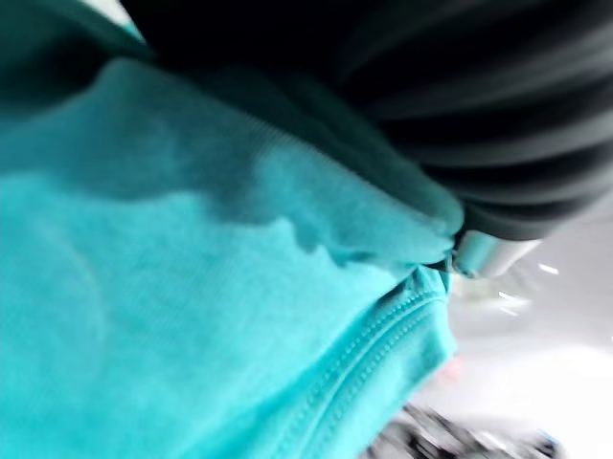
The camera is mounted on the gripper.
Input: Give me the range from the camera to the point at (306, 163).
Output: 7.8 centimetres
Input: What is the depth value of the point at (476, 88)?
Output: 7.2 centimetres
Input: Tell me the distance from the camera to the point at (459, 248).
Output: 11.6 centimetres
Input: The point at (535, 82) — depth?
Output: 6.7 centimetres
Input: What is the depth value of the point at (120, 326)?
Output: 7.0 centimetres
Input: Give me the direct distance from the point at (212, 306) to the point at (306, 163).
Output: 4.5 centimetres
